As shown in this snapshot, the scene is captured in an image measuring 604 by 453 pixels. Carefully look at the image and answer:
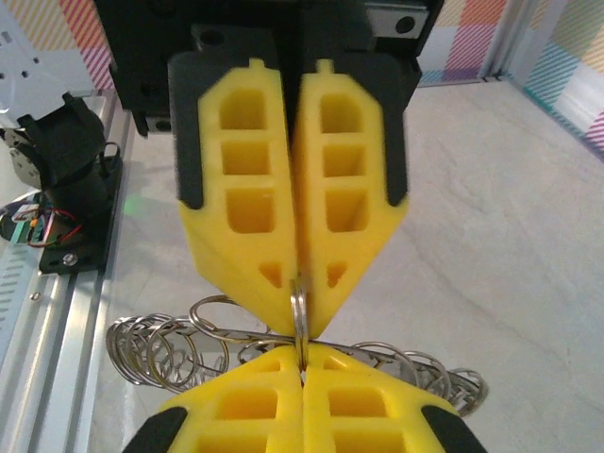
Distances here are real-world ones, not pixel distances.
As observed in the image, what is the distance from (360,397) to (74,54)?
747mm

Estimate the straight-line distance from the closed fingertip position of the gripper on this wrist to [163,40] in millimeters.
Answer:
95

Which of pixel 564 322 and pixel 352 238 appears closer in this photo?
pixel 352 238

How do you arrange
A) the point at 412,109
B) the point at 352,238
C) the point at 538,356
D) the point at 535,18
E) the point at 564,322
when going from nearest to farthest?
the point at 352,238, the point at 538,356, the point at 564,322, the point at 412,109, the point at 535,18

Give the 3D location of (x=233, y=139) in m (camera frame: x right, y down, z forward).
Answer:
(-0.015, -0.020, 0.085)

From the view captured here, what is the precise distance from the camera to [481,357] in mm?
357

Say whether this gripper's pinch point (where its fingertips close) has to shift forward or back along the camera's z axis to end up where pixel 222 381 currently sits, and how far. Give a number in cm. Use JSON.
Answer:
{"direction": "back", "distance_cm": 2.1}

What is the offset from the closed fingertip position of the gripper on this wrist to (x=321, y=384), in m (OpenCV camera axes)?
(0.003, -0.005, -0.022)

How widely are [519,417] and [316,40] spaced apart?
0.366 meters

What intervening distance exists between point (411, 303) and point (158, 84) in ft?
1.147

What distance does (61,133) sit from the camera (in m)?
0.368

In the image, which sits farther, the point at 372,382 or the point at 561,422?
the point at 561,422

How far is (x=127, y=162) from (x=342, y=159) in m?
0.524

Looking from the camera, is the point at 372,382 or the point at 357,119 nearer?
the point at 372,382

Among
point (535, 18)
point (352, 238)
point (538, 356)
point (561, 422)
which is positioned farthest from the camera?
point (535, 18)

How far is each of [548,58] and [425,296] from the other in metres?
0.578

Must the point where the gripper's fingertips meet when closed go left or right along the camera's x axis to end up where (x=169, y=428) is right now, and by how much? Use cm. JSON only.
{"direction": "left", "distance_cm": 2.2}

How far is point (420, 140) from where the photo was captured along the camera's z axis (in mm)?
591

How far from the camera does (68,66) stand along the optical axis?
0.631 m

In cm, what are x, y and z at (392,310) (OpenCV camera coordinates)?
(9.9, 8.7, 38.9)

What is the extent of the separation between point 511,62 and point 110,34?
0.883 m

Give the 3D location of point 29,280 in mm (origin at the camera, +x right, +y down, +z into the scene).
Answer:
(-294, 58, 403)

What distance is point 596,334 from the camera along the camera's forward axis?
0.375 metres

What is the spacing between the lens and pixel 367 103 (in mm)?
93

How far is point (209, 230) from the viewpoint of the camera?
82mm

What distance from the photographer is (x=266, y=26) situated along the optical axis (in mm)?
102

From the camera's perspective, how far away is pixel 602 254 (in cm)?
44.4
